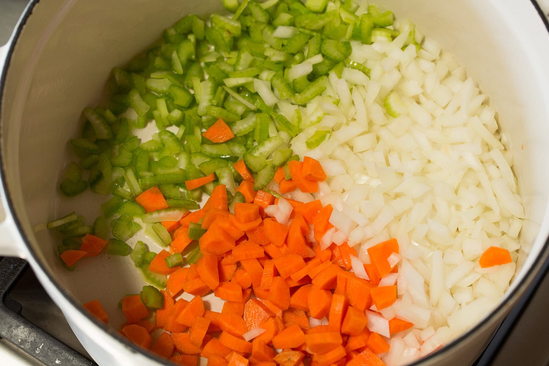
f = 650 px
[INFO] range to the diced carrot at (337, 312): 11.9 inches
